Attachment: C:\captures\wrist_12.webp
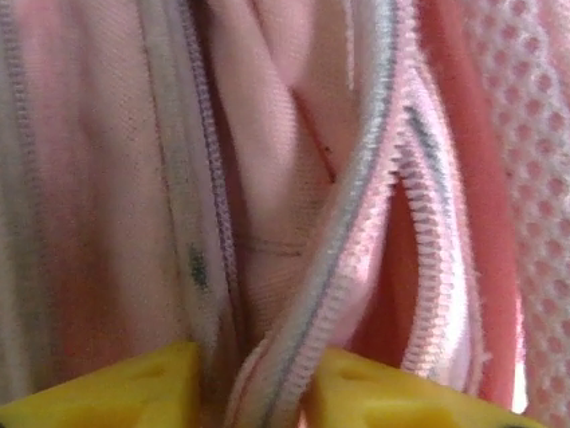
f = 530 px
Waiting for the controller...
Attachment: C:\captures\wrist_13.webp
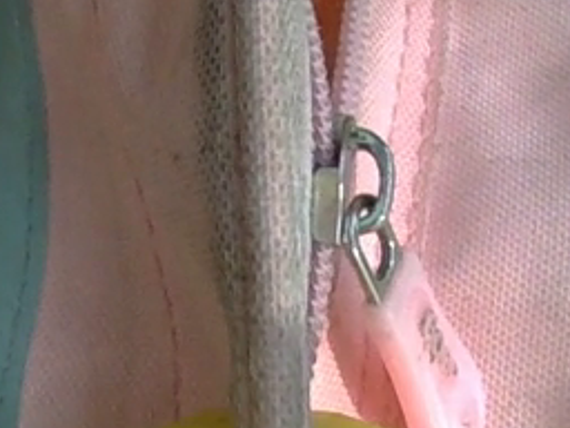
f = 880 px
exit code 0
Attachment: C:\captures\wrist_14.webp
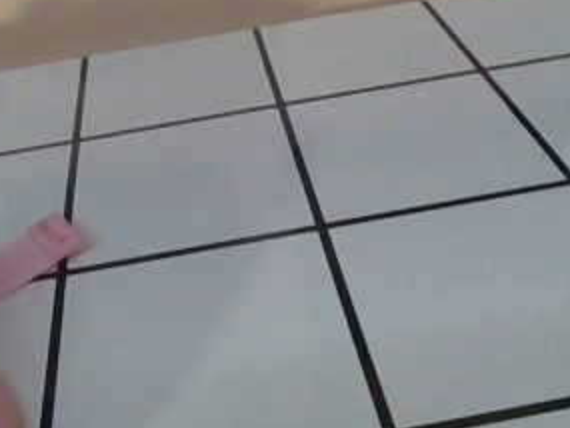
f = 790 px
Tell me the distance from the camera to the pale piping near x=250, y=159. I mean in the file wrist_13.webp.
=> 7.5 cm
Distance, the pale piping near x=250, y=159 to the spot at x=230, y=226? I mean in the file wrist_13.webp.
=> 0.6 cm
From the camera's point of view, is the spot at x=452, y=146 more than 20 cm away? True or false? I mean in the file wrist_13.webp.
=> false
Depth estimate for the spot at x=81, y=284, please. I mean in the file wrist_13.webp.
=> 10.6 cm
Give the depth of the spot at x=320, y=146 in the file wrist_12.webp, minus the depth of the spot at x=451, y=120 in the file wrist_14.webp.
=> -26.4 cm
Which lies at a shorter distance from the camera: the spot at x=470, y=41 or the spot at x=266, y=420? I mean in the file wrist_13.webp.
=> the spot at x=266, y=420
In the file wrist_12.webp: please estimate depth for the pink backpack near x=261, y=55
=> 9.2 cm
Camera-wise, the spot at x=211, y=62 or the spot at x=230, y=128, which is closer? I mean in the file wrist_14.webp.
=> the spot at x=230, y=128
